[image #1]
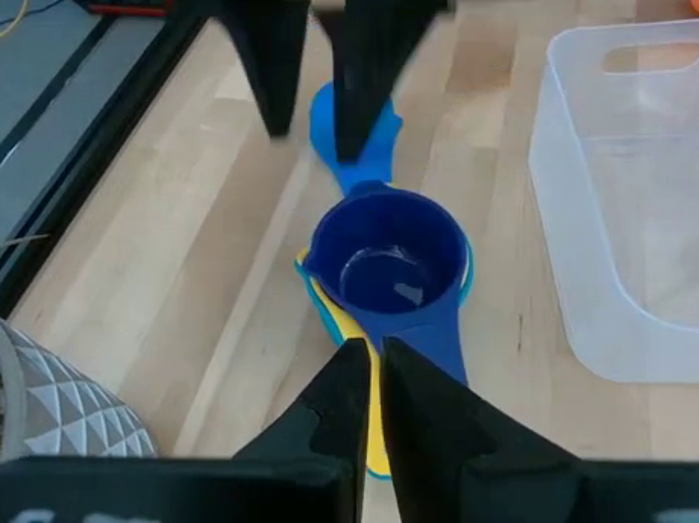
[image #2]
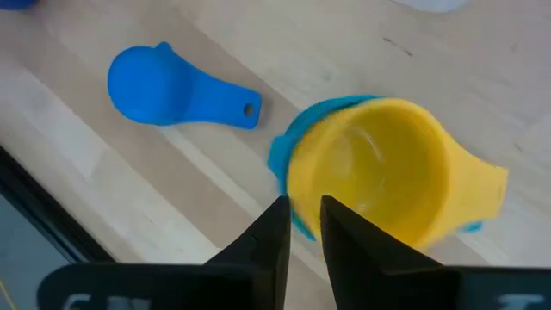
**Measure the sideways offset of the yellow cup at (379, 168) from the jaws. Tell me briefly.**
Around 45 mm to the right.

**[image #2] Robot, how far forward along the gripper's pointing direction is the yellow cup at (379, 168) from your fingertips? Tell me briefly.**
Close to 44 mm.

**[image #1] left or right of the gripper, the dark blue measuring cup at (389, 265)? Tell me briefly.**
Going by the photo, right.

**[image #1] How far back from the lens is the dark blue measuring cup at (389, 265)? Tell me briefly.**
Maybe 281 mm.

